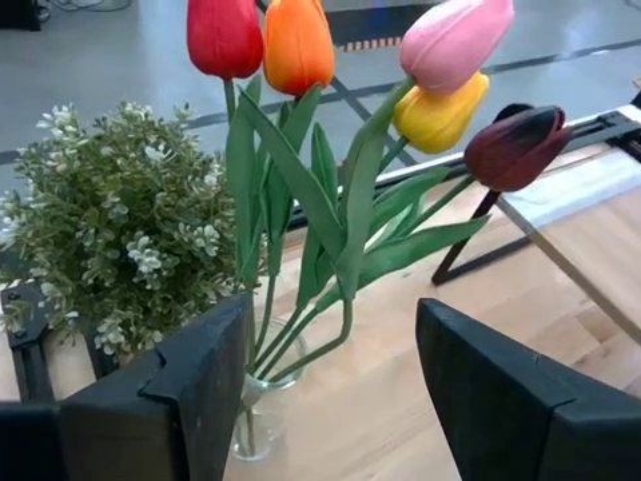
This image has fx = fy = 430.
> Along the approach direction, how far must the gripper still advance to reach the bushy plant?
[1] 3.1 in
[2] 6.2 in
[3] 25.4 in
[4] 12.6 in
2
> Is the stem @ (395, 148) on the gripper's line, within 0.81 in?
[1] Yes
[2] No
2
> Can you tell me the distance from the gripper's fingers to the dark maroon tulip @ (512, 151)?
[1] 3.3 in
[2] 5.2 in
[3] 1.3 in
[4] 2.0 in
2
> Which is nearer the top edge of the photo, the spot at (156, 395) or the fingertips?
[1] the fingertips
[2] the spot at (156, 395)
1
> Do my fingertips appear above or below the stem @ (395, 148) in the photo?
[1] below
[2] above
1
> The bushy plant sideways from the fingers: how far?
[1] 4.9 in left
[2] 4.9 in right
1
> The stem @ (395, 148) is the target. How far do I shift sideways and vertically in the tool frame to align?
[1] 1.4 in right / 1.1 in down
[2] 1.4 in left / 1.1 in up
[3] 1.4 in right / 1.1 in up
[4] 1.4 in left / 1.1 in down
3
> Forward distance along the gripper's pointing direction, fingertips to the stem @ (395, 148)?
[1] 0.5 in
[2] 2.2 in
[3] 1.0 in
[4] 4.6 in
4
